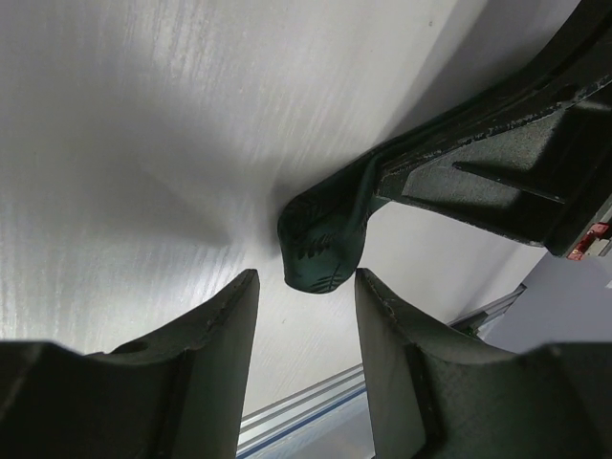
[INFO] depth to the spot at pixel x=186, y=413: 2.6 inches
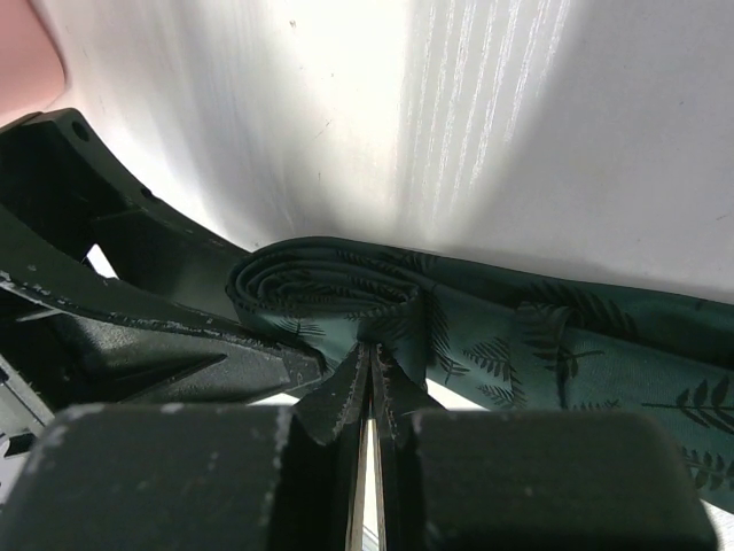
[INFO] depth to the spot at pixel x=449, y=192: 5.6 inches
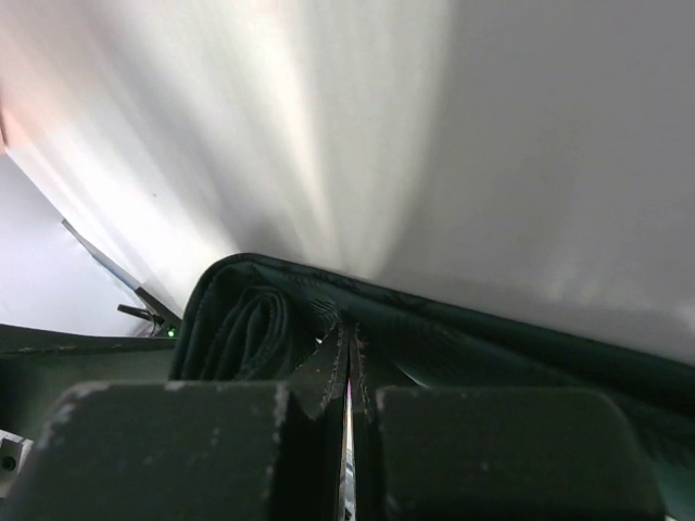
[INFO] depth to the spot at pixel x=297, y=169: 5.1 inches
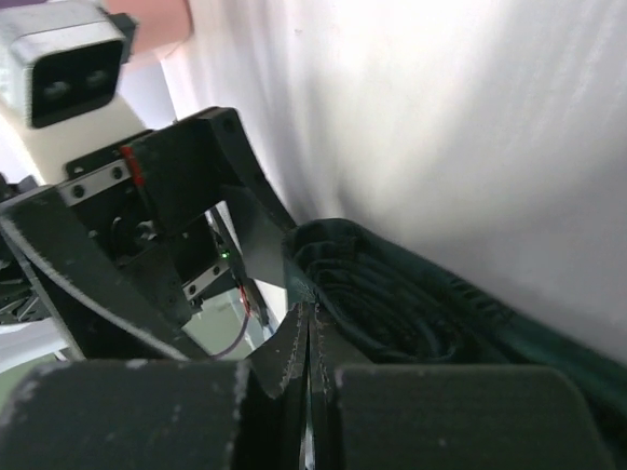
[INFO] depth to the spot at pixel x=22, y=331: 18.1 inches
